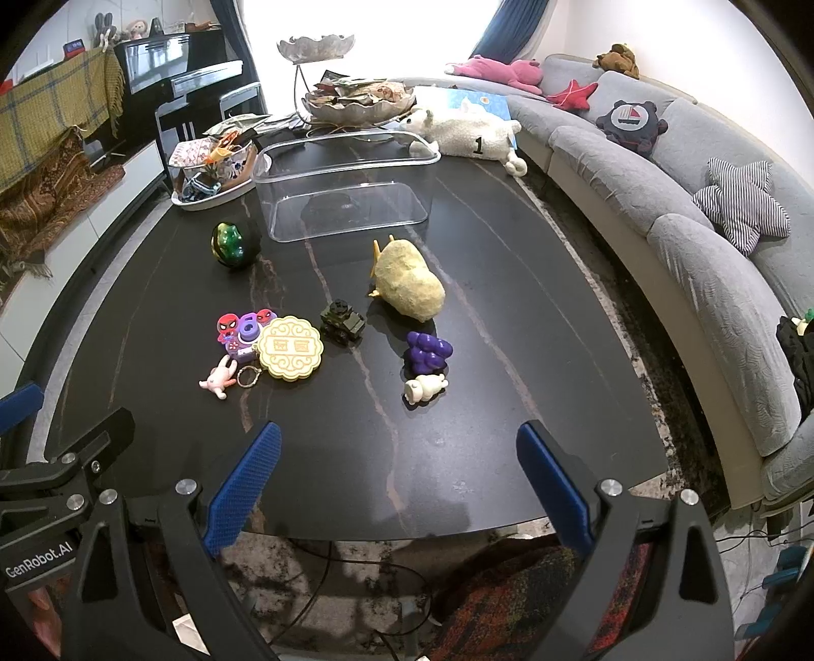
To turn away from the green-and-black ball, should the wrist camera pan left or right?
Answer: Right.
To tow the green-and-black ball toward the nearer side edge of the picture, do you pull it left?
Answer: Yes.
